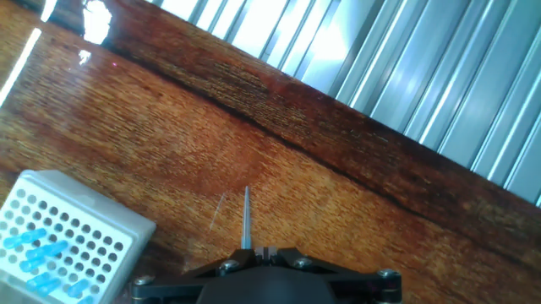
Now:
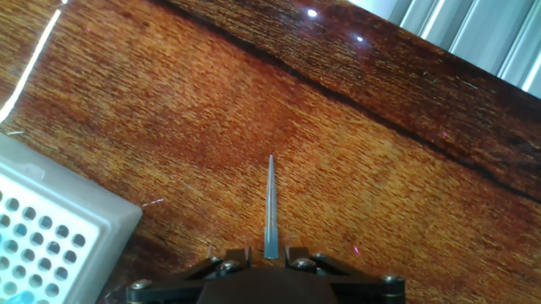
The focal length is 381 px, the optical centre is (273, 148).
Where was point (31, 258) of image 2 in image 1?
[87, 258]
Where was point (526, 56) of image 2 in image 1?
[422, 119]
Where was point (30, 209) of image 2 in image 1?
[86, 225]
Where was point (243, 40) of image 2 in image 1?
[228, 106]
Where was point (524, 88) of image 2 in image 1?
[420, 142]
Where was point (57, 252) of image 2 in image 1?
[104, 254]
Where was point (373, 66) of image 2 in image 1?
[317, 125]
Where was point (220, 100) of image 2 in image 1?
[211, 148]
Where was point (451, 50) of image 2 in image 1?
[371, 115]
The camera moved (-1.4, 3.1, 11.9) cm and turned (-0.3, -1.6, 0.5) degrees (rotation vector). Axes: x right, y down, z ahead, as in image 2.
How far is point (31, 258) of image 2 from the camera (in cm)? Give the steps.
Same point in image 1: (87, 258)
Lens distortion: small
Corrected for the turn = (87, 258) rotated by (0.3, 1.6, -0.5) degrees = (101, 256)
Disparity in x = 101 − 31 = 70 px
Pixels from centre = 101 − 273 = -172 px
Depth = (focal length × move right − pixels from centre × move ahead) / disparity = (381 × (-1.4) − (-172) × 11.9) / 70 = (-533.4 − (-2046.8)) / 70 = 1513.4 / 70 = 21.6 cm
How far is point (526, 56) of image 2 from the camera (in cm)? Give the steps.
Same point in image 1: (422, 119)
Lens distortion: small
Corrected for the turn = (422, 119) rotated by (0.3, 1.6, -0.5) degrees = (434, 115)
Disparity in x = 434 − 526 = -92 px
Pixels from centre = 434 − 273 = 161 px
Depth = (focal length × move right − pixels from centre × move ahead) / disparity = (381 × (-1.4) − 161 × 11.9) / (-92) = (-533.4 − 1915.9) / (-92) = -2449.3 / (-92) = 26.6 cm
